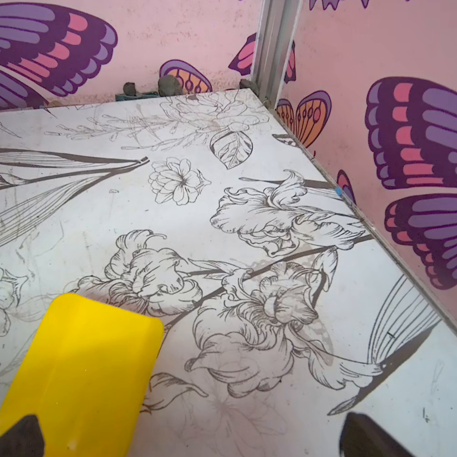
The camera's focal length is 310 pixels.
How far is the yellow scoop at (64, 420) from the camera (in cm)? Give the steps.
Actual size ≈ 6.6 cm
Edges: (3, 401), (130, 441)
Size in pixels = √((130 − 3)² + (441 − 401)²) = 133 px
Distance from the camera = focal length × actual size / size in pixels = 310 × 6.6 / 133 = 15.4 cm
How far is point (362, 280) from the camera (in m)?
0.228
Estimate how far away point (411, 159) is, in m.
0.273
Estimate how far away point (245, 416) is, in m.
0.169
